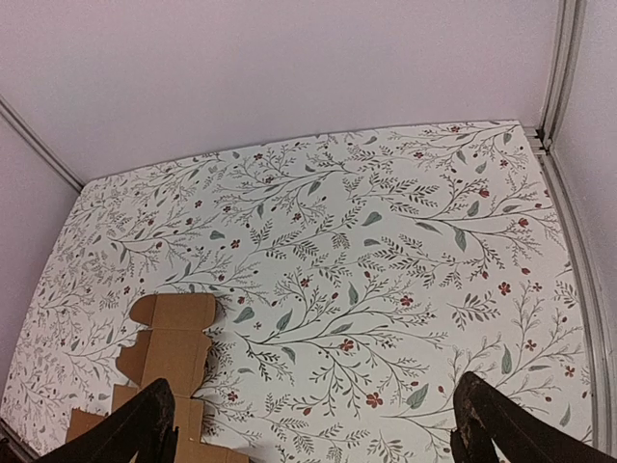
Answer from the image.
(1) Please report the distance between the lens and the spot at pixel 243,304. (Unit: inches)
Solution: Around 17.8 in.
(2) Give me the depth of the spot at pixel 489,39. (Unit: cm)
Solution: The camera is 38.4 cm from the spot at pixel 489,39.
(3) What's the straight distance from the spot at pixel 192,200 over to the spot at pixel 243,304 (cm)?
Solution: ~26.4 cm
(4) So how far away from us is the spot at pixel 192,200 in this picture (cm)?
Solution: I'd estimate 61.1 cm.
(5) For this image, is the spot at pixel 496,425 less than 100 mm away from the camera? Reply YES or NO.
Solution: YES
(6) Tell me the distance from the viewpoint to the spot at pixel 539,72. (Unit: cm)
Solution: It's roughly 40.2 cm from the lens.
